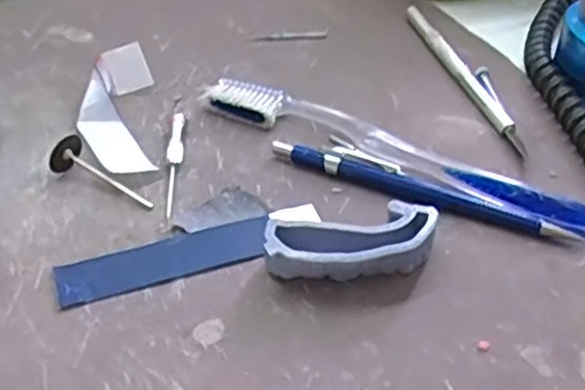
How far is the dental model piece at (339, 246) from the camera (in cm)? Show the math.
Endpoints: (263, 250), (435, 234)
Real span: about 6.5 cm
Span in the image = sqrt((435 - 263)^2 + (250 - 234)^2) = 173 px
Focal length: about 700 px
Depth = focal length * real span / span in the image = 700 * 6.5 / 173 = 26.3 cm
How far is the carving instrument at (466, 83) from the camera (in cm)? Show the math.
Endpoints: (407, 8), (527, 154)
Real span: about 9.8 cm
Span in the image = sqrt((527 - 407)^2 + (154 - 8)^2) = 189 px
Depth = focal length * real span / span in the image = 700 * 9.8 / 189 = 36.3 cm
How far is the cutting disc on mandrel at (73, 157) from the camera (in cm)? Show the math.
Endpoints: (48, 164), (153, 205)
Real span: about 4.6 cm
Span in the image = sqrt((153 - 48)^2 + (205 - 164)^2) = 113 px
Depth = focal length * real span / span in the image = 700 * 4.6 / 113 = 28.5 cm
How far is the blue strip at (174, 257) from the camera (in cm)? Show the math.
Endpoints: (56, 290), (265, 234)
Real span: about 8.3 cm
Span in the image = sqrt((265 - 56)^2 + (290 - 234)^2) = 216 px
Depth = focal length * real span / span in the image = 700 * 8.3 / 216 = 26.9 cm
